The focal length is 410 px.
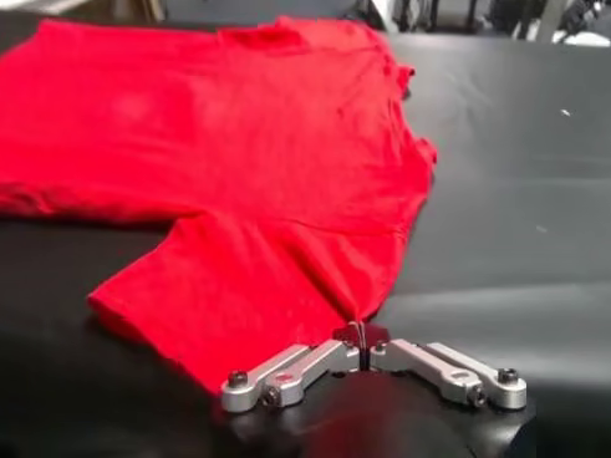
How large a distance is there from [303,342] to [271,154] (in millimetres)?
196

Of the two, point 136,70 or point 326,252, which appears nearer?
point 326,252

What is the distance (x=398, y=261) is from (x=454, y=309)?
48mm

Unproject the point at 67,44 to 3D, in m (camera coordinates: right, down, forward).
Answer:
(-0.316, -0.247, 0.577)

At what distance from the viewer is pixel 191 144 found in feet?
1.27

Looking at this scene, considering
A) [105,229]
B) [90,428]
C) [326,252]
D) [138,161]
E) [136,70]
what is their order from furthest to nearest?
[136,70], [138,161], [105,229], [326,252], [90,428]

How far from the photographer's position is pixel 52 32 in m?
0.60

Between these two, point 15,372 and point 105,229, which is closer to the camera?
point 15,372

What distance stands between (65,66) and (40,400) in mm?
445

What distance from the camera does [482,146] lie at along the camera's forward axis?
1.276 ft

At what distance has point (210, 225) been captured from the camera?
294 millimetres

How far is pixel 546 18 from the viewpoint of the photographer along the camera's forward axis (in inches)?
56.10

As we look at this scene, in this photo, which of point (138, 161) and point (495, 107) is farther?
point (495, 107)

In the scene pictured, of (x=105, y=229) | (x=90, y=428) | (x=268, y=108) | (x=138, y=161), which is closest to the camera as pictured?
(x=90, y=428)

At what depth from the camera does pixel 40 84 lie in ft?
1.61

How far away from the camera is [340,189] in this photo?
13.17 inches

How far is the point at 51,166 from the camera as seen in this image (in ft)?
1.18

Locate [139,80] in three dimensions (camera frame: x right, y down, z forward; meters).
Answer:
(-0.190, -0.172, 0.492)

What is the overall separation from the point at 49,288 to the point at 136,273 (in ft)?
0.19

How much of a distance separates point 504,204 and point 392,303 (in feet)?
0.47

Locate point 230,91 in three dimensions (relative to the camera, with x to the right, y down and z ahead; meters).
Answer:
(-0.082, -0.152, 0.464)

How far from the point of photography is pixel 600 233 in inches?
11.48

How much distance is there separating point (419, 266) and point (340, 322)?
7.3 centimetres
